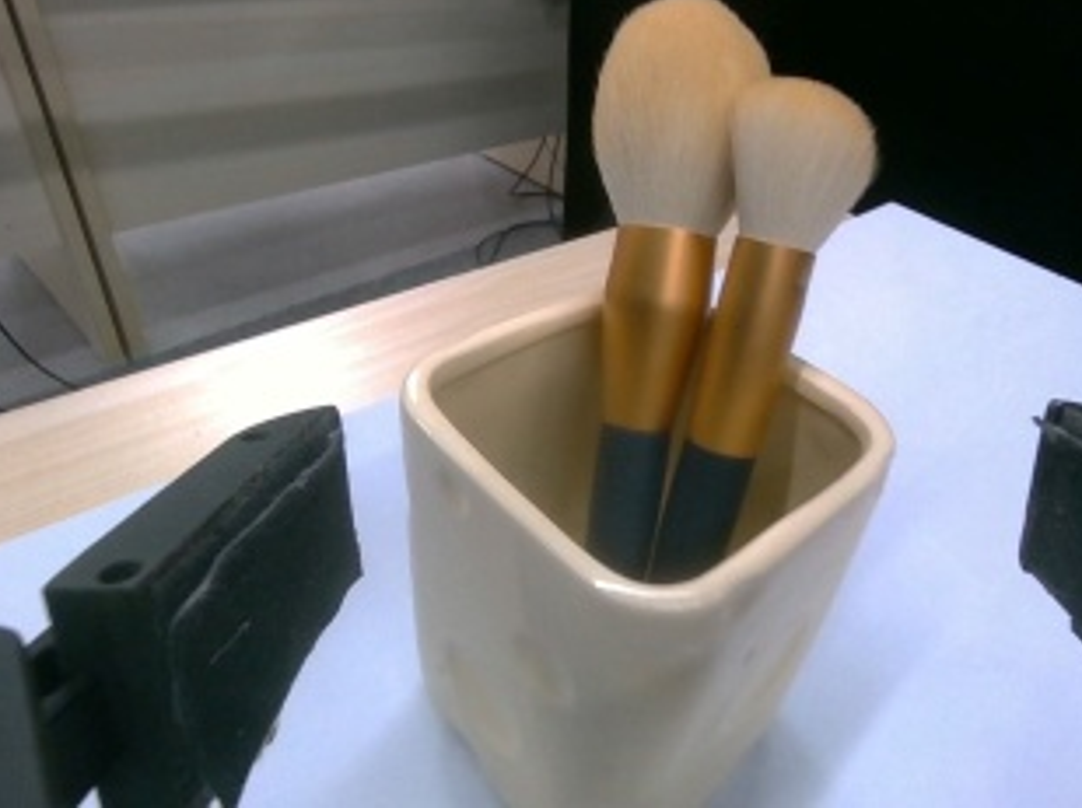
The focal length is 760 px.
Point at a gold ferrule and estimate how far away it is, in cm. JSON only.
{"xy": [656, 295], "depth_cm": 16.5}
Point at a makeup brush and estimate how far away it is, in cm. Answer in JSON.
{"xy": [800, 131], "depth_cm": 14.8}
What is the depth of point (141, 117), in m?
1.139
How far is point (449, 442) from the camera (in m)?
0.137
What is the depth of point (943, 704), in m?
0.230
